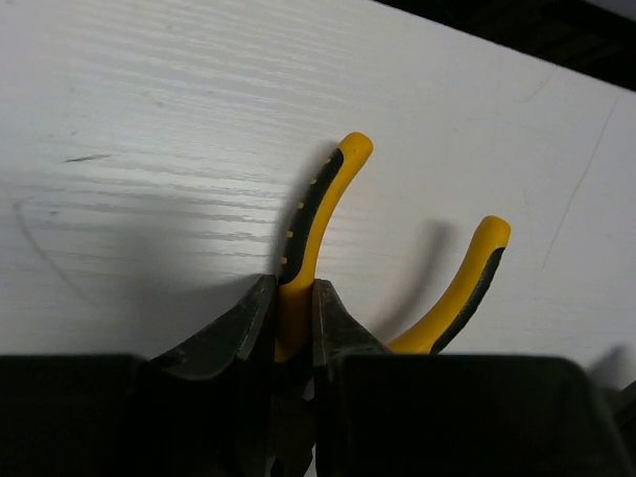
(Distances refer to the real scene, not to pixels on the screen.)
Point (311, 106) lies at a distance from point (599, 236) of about 161 millimeters.
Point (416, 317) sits 170 millimeters from the camera.
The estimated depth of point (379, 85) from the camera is 161 millimeters.
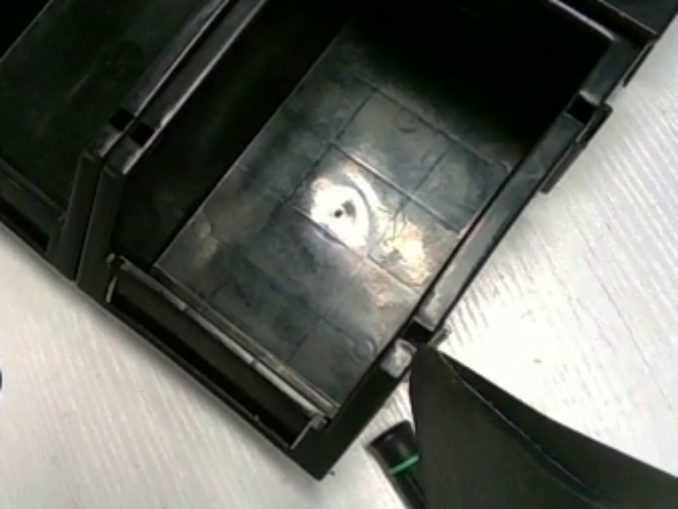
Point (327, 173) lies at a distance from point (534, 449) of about 247 millimeters.
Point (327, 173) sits 337 millimeters from the camera.
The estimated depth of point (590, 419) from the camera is 314 millimeters.
